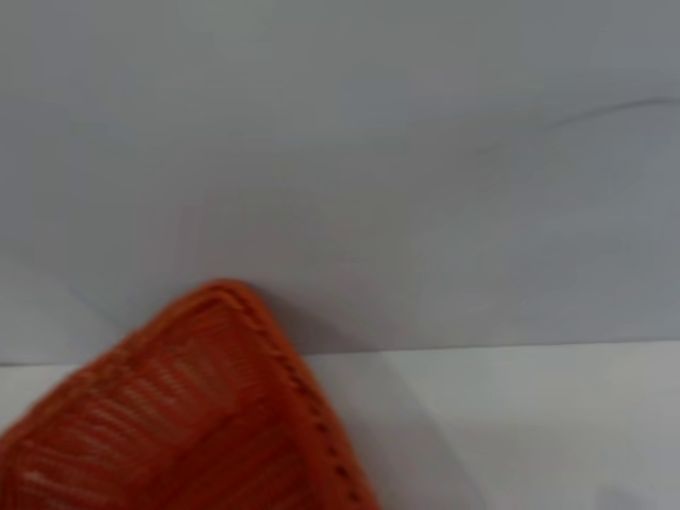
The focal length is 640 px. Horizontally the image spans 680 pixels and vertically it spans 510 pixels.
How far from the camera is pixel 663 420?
1.210 feet

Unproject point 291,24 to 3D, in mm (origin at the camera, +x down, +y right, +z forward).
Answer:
(-87, -21, 244)

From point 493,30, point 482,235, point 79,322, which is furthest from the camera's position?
point 79,322

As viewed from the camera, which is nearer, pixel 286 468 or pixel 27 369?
pixel 286 468

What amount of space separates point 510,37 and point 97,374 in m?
0.310

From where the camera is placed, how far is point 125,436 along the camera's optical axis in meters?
0.423

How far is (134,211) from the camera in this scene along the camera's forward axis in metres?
0.352

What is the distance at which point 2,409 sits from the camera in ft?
1.799

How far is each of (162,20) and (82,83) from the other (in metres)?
0.056

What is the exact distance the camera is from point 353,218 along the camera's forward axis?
332mm

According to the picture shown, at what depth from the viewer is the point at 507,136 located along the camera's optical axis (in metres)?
0.275

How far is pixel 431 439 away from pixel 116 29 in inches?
11.63

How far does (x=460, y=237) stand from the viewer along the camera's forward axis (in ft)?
1.099

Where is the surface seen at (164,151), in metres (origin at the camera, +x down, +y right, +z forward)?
(-0.050, -0.088, 0.309)

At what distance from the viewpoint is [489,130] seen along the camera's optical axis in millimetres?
273

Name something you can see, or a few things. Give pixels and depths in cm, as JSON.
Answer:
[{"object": "orange basket", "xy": [203, 425], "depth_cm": 43.3}]

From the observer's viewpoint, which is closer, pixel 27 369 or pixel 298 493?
pixel 298 493

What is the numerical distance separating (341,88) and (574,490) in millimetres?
260
